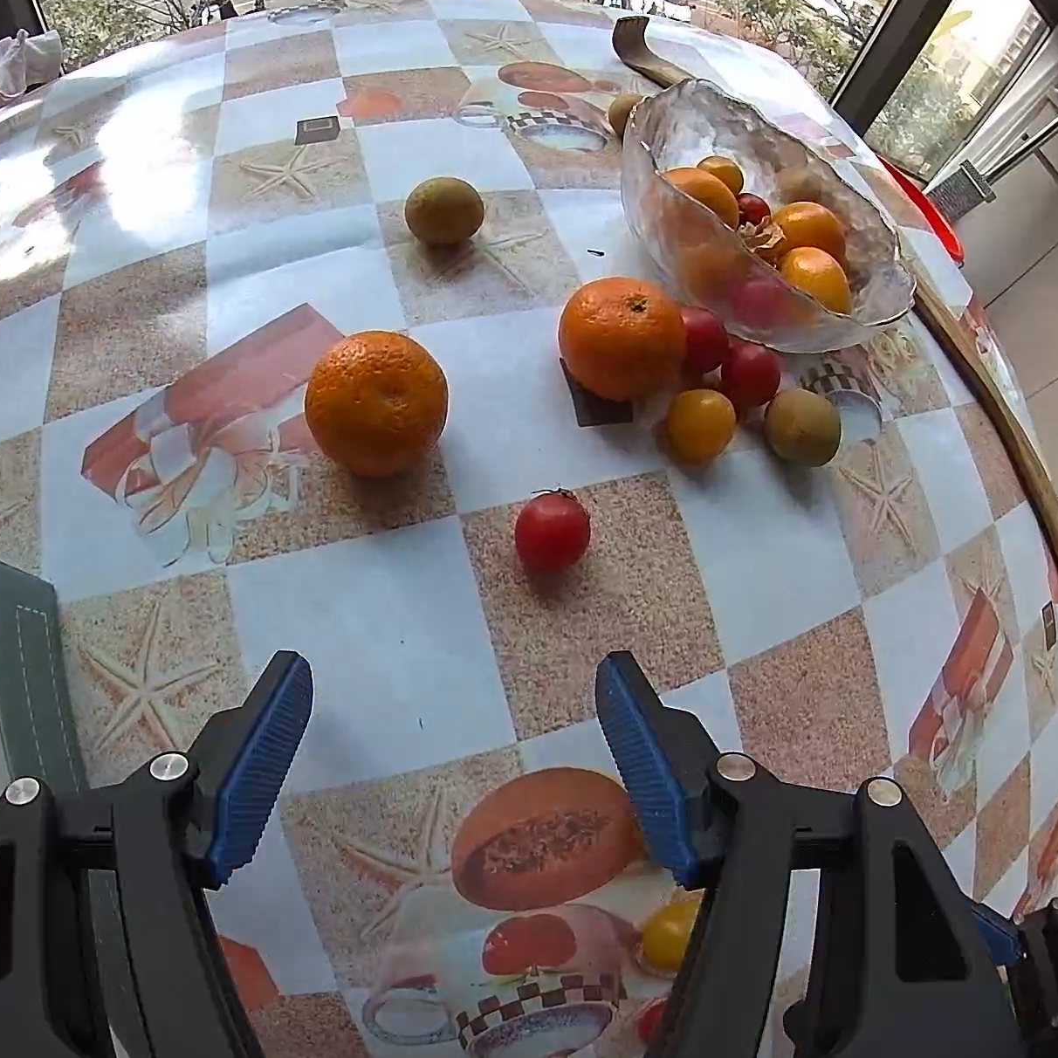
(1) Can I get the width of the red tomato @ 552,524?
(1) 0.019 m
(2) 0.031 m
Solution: 1
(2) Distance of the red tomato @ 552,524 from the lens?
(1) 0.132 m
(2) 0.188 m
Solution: 1
